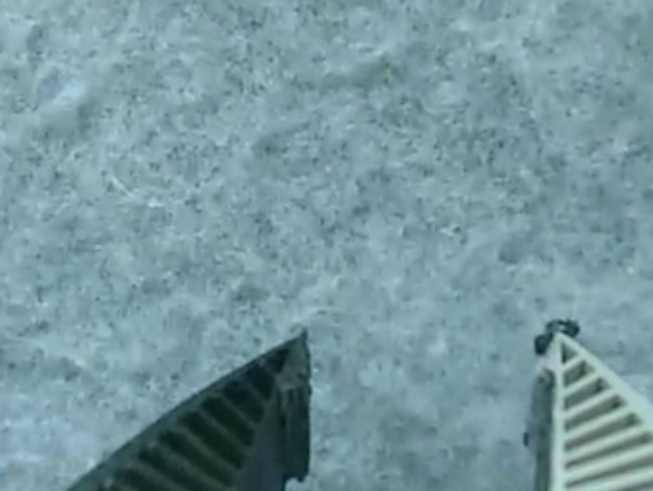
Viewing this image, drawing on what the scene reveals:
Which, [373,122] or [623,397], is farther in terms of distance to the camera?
[373,122]

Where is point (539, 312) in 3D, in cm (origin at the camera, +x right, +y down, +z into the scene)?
(3.3, 1.0, 13.3)

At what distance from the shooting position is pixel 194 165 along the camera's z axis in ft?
0.476

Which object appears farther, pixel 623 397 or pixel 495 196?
pixel 495 196

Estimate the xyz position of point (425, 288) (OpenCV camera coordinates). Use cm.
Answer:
(1.6, 0.7, 13.6)

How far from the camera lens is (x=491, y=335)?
0.439 feet

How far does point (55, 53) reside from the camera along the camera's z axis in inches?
5.98

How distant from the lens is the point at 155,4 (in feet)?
0.489

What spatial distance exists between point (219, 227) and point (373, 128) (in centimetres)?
3.0

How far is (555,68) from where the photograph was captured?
0.136 metres

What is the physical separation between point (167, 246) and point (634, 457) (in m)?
0.080

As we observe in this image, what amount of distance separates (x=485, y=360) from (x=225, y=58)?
0.214 ft

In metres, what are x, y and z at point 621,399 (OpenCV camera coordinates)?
(0.036, 0.019, 0.108)

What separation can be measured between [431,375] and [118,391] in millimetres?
51

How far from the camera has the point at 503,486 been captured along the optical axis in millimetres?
131

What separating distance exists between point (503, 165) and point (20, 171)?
82mm

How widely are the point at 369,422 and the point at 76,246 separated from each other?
57mm

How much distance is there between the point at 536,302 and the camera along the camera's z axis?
5.23 inches

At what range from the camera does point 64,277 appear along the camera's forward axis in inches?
5.82

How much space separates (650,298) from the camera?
130 mm
